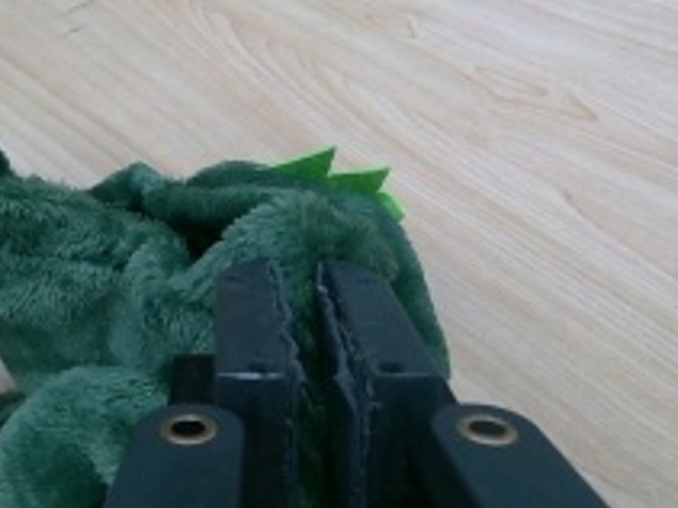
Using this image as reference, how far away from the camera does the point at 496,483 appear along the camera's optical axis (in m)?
0.06

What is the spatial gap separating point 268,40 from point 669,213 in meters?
0.21

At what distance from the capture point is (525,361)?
24.0cm

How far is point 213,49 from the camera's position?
1.195 feet

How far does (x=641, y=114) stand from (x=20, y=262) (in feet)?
0.92

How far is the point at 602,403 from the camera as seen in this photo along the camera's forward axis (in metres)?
0.23

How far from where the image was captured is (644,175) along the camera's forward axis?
0.30m

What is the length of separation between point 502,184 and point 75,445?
23.2 cm

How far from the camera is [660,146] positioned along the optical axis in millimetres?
311

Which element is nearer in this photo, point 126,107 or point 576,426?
point 576,426

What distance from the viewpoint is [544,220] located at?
0.928 feet

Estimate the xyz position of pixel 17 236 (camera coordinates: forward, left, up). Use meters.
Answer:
(0.135, 0.066, 0.004)

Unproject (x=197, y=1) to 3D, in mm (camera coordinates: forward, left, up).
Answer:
(396, 82, 145)

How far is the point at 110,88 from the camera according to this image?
0.34 meters

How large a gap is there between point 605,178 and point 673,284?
55 millimetres

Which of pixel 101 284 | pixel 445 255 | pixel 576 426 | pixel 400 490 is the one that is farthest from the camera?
pixel 445 255

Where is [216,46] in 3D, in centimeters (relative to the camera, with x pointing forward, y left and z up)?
(36.6, 6.5, 10.9)

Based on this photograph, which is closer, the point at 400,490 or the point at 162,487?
the point at 162,487

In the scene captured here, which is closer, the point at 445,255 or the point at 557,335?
the point at 557,335

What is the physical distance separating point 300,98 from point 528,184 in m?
0.11

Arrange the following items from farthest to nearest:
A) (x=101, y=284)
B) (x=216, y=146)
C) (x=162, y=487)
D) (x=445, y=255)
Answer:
(x=216, y=146), (x=445, y=255), (x=101, y=284), (x=162, y=487)

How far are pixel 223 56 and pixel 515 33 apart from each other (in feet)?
0.48

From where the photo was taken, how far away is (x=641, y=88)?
338mm
